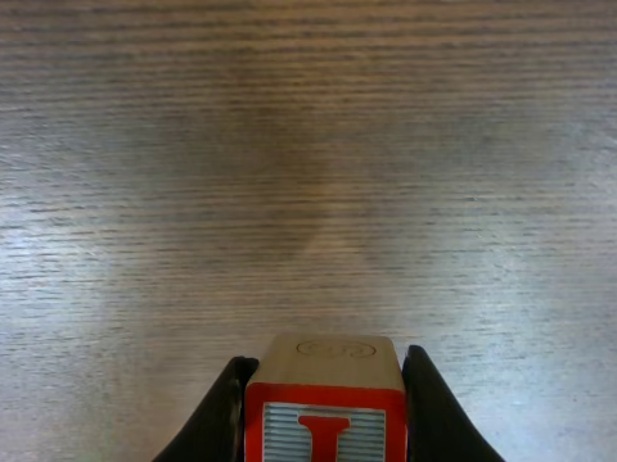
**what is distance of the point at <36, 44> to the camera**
Around 3.5 inches.

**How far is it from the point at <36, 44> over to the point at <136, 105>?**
Around 0.9 inches.

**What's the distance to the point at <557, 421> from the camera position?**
Around 6.7 inches.

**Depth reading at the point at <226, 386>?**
Around 3.1 inches.

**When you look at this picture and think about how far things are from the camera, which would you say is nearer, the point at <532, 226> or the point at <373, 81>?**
The point at <373, 81>.

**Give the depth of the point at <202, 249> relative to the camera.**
Around 4.7 inches.

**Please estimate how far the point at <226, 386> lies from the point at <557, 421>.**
Around 6.2 inches.

